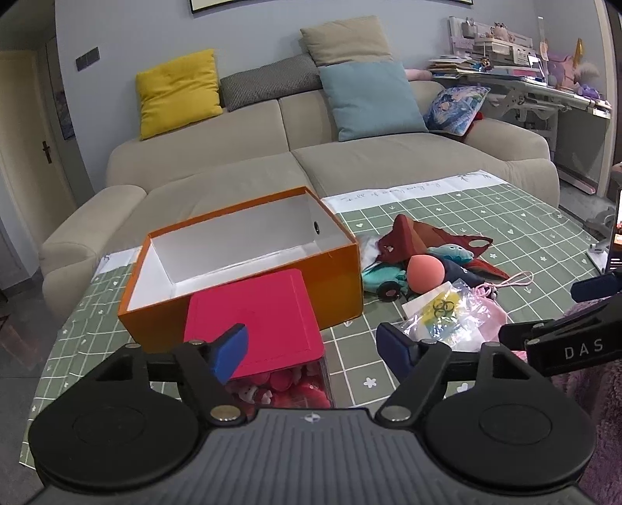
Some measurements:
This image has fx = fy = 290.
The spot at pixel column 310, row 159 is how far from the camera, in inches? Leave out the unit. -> 39
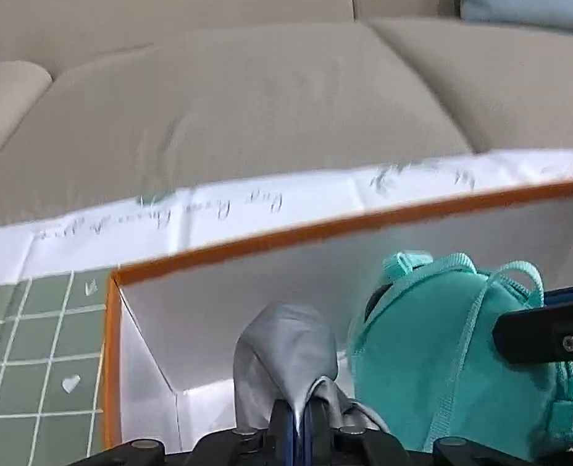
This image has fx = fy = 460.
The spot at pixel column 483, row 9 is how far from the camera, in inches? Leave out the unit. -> 33
